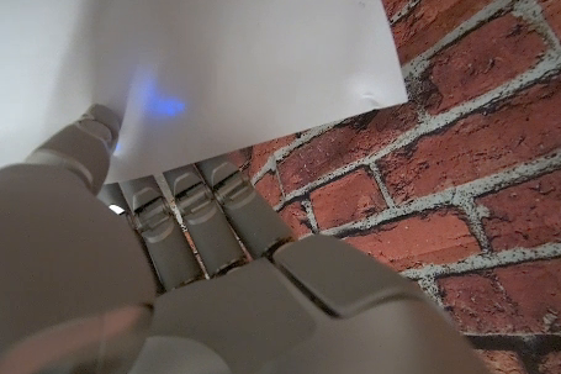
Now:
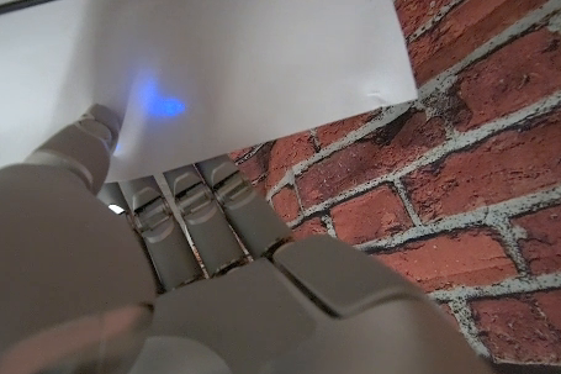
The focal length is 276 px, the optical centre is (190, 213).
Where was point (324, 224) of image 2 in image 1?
[304, 208]
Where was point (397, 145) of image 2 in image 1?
[373, 129]
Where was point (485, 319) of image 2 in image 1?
[450, 294]
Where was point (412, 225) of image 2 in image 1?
[386, 207]
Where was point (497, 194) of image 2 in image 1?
[463, 175]
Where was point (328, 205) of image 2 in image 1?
[308, 189]
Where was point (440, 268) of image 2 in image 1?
[411, 248]
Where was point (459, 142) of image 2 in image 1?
[430, 125]
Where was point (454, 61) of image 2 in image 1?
[427, 46]
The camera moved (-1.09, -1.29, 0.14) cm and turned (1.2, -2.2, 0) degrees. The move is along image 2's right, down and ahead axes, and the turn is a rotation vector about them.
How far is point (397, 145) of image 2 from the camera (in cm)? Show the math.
Match in image 1: (373, 129)
Lens distortion: small, but non-square pixels can throw off triangulation
Depth ~ 33.7 cm
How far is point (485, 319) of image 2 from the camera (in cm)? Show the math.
Match in image 1: (450, 294)
Lens distortion: small, but non-square pixels can throw off triangulation
Depth ~ 28.4 cm
